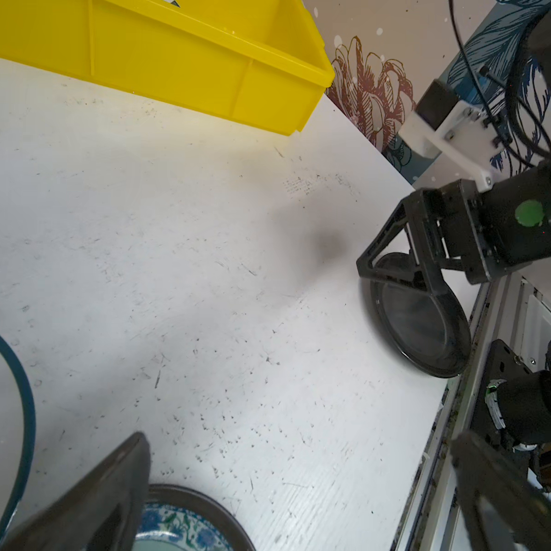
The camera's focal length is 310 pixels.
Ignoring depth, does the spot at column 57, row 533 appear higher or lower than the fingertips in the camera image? lower
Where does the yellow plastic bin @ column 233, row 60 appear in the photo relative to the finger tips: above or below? above
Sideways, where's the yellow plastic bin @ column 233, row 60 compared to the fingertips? left by 7.2 cm
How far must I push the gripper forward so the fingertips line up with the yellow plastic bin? roughly 33.2 cm
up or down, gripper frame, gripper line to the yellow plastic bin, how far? up by 12.6 cm
